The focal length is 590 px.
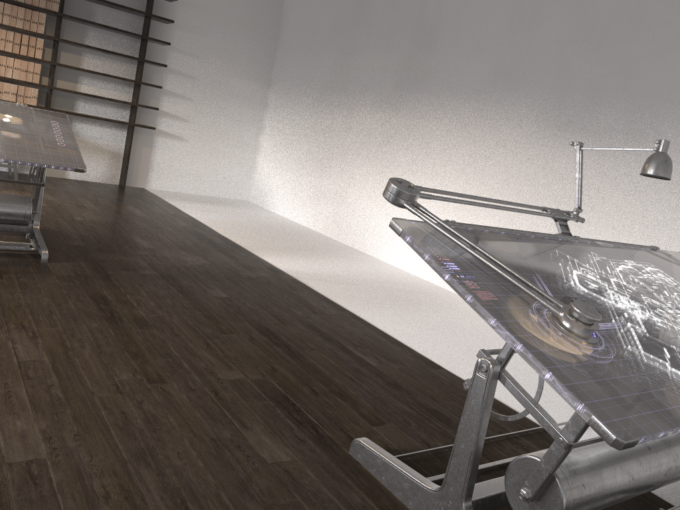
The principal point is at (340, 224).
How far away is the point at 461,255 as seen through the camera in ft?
5.96

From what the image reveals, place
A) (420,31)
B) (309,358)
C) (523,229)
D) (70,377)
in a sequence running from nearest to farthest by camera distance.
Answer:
(70,377) < (309,358) < (523,229) < (420,31)

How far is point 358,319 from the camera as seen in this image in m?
3.88

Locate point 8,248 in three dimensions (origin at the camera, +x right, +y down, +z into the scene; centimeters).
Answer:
(-204, 15, 362)

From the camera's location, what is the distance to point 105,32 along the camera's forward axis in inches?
280

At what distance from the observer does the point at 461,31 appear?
5.52 metres

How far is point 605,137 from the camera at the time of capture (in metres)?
4.28

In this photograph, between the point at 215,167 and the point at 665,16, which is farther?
the point at 215,167

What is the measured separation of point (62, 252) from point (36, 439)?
2383 mm

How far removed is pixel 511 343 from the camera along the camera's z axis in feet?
4.81

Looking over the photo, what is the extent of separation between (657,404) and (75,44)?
699 centimetres

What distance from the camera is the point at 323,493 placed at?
6.23 feet

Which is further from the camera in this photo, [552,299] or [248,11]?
[248,11]

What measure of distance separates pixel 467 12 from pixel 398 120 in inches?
49.2

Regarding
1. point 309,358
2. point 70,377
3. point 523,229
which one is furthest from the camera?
point 523,229

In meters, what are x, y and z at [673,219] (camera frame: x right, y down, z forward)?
(2.18, -0.03, 3.85)

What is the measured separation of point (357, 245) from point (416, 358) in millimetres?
3205

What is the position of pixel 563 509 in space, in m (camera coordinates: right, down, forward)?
(0.60, 0.77, 1.58)

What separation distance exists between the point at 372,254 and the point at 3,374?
4380 mm

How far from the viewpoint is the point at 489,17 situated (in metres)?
5.26

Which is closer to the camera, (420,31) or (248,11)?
(420,31)

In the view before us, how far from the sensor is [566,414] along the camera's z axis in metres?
3.00

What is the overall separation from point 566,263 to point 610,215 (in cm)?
234
